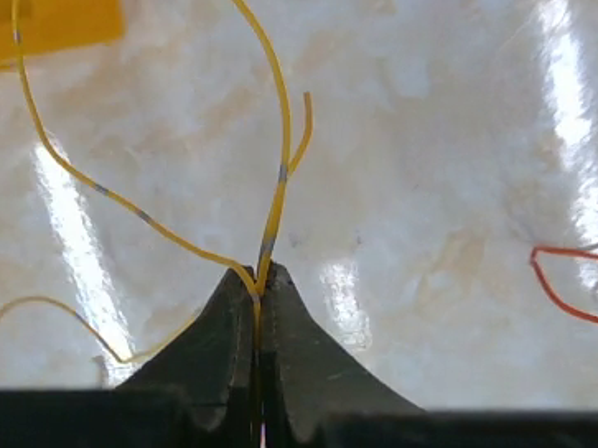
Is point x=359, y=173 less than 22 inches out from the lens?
yes
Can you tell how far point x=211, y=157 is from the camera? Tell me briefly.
9.2 inches or so.
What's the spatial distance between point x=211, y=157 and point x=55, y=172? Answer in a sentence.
That's roughly 2.4 inches.
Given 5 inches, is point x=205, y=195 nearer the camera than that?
no
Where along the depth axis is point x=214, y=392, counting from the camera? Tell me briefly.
3.1 inches from the camera.
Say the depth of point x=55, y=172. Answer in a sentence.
It's about 9.4 inches away.
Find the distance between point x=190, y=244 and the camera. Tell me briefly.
Approximately 9.6 inches.
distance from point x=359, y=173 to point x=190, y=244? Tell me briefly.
About 2.7 inches.
